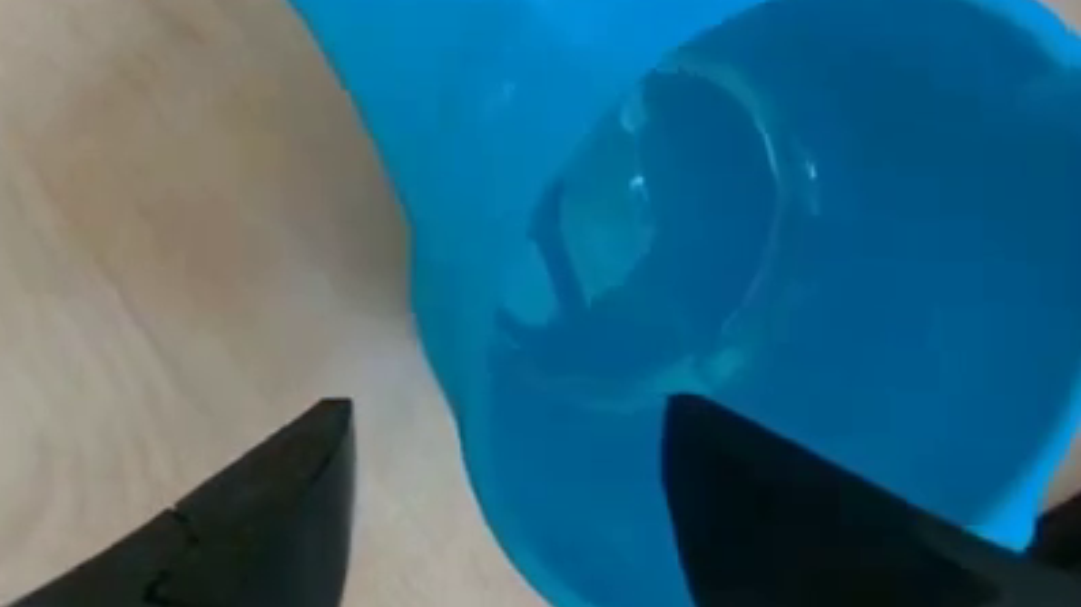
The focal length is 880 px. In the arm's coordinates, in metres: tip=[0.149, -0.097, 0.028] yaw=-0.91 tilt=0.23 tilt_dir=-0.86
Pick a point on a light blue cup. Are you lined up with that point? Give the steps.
Light blue cup: pixel (758, 142)
Where the gripper would land: (435, 316)
Error right in the picture ≈ 0.051 m
Error up in the picture ≈ 0.028 m
Picture right, in the arm's axes = (cos(yaw), sin(yaw)) = (cos(-0.91), sin(-0.91)) = (0.614, -0.790)
Picture up, in the arm's axes = (-sin(yaw), cos(yaw)) = (0.790, 0.614)
Move = error right · picture right + error up · picture up = 0.051 · (0.614, -0.790) + 0.028 · (0.790, 0.614) = (0.053, -0.023) m
Target = tip + move = (0.149, -0.097) + (0.053, -0.023) = (0.202, -0.120) m
Length of the move = √(0.053² + (-0.023)²) = 0.058 m
Lined up (within 0.02 m)? 0.058 ≥ 0.02, so no
